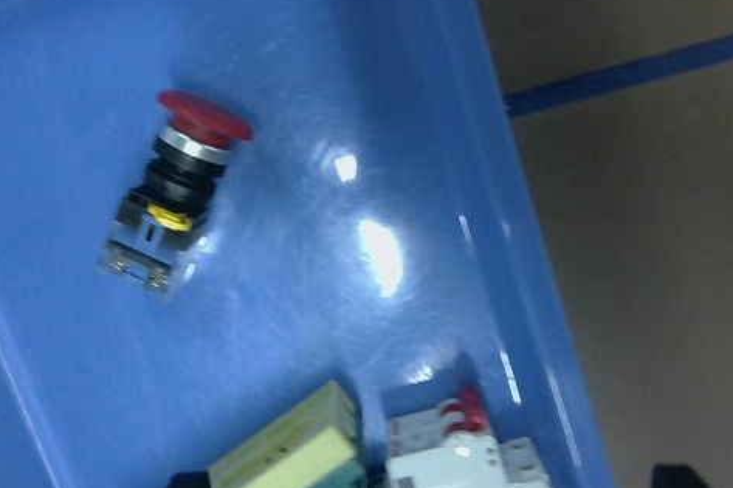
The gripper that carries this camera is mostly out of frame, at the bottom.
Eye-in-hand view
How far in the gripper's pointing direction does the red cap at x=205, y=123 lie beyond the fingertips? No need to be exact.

0.11 meters

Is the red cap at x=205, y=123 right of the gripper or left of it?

left

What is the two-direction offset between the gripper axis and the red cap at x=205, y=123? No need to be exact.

0.07 meters left; 0.08 meters up

